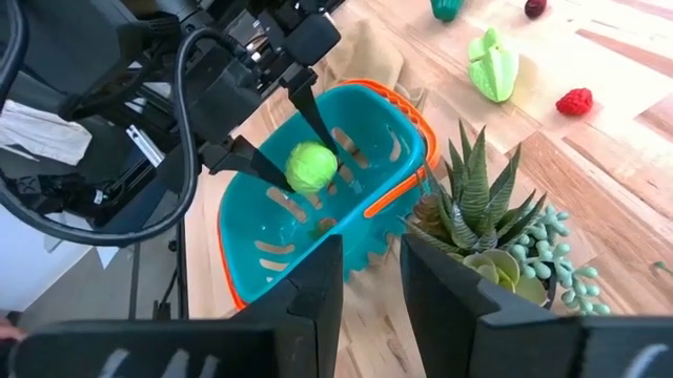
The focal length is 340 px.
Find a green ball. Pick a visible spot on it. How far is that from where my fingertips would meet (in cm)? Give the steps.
Where the fingertips would meet: at (375, 248), depth ≈ 10.9 cm
Green ball: at (311, 164), depth ≈ 29.4 cm
Forward = object depth - fingertip depth = 29.4 - 10.9 = 18.5 cm
Right of the fingertips ≈ -3.7 cm
Down from the fingertips ≈ -4.1 cm
Straight-line distance = √(forward² + right² + down²) = √(18.5² + (-3.7)² + (-4.1)²) = 19.3 cm
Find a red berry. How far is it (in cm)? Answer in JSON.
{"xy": [575, 103], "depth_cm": 29.5}
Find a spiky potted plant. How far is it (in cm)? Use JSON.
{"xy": [498, 237], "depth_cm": 21.9}
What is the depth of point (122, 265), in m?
2.507
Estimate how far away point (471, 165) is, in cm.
21.3
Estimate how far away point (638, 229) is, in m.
0.245
